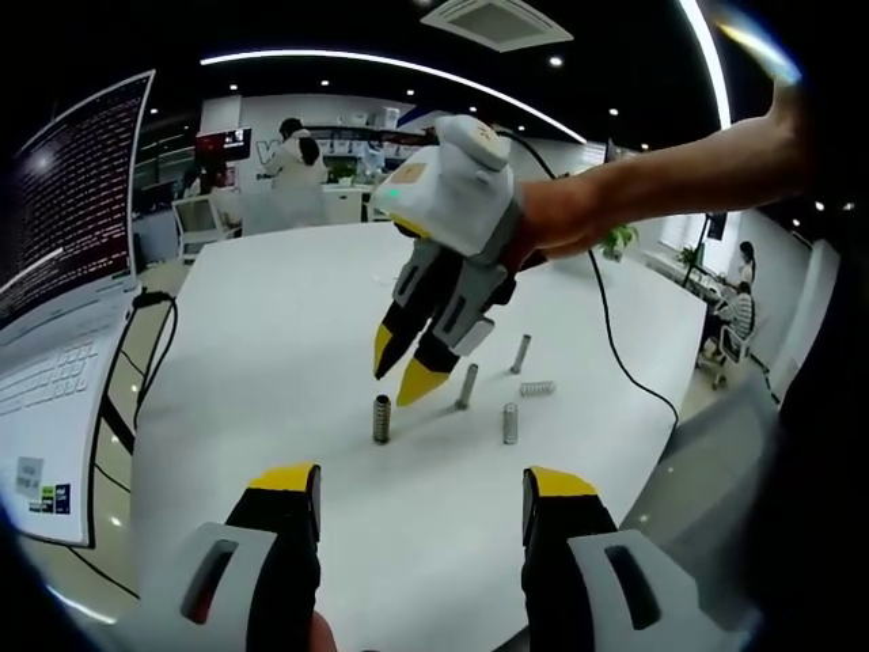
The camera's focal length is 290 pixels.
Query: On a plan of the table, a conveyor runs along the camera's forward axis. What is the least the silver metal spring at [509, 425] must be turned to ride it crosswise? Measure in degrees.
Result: 83°
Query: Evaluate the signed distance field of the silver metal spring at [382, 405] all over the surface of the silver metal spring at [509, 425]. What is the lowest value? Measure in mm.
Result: 120 millimetres
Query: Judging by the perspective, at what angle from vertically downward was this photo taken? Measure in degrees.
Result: 60°
